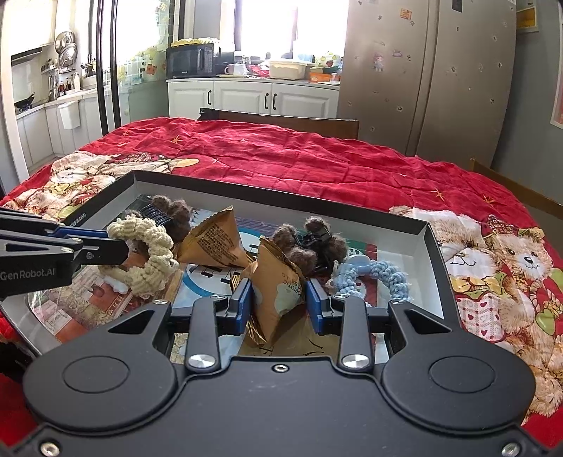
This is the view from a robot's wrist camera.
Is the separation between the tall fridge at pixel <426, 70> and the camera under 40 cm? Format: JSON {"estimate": false}
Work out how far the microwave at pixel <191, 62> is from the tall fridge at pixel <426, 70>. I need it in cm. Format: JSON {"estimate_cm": 160.8}
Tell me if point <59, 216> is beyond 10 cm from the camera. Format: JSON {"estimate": true}
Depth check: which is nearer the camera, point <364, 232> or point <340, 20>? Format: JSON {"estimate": "point <364, 232>"}
